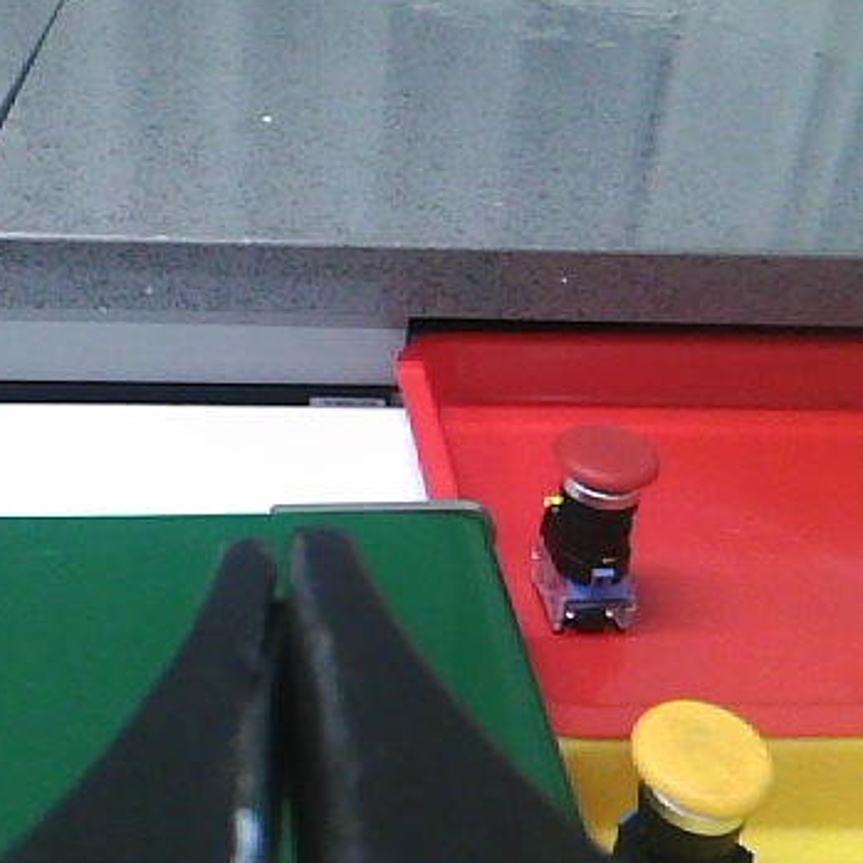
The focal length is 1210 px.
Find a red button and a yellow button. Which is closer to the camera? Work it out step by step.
Red button: pixel (612, 461), depth ≈ 45.3 cm
Yellow button: pixel (698, 752), depth ≈ 33.6 cm
Depths: 33.6 < 45.3
Closer: yellow button
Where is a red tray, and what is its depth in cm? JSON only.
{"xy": [854, 567], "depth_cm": 51.9}
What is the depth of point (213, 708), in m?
0.08
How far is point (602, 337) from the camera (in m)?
0.61
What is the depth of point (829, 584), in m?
0.51
